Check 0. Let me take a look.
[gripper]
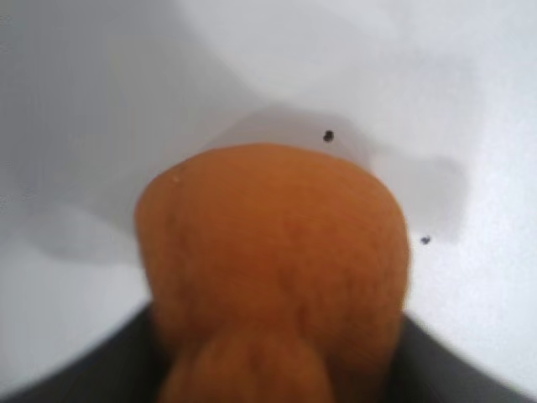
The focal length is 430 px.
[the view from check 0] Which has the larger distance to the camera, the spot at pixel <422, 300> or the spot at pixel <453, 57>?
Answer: The spot at pixel <422, 300>.
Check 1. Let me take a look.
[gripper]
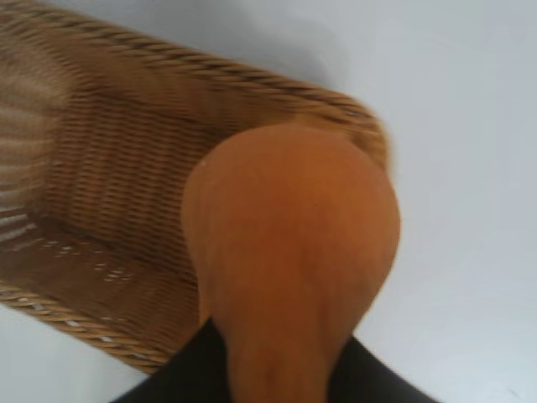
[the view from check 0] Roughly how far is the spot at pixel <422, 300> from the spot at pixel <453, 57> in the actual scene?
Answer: Around 94 millimetres.
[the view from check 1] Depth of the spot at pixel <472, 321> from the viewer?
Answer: Around 269 millimetres.
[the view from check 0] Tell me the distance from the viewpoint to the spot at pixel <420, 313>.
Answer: Around 178 millimetres.
